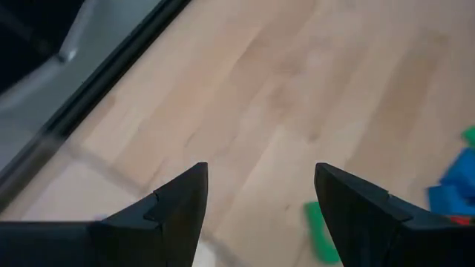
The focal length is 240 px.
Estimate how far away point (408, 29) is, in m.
0.345
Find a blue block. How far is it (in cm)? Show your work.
Pixel: (447, 202)
Opposite edges: (450, 214), (451, 186)
Span in pixels = sqrt((451 - 450)**2 + (214 - 186)**2) = 28 px
Actual span ~ 3.0 cm
Depth = focal length * actual span / span in pixels = 240 * 3.0 / 28 = 25.7 cm
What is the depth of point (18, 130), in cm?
27.7
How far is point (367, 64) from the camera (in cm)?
32.6
